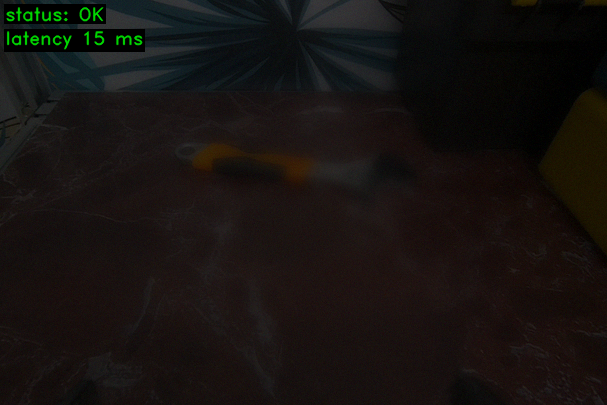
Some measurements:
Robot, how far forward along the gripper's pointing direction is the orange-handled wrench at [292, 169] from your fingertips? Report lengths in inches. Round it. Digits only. 8
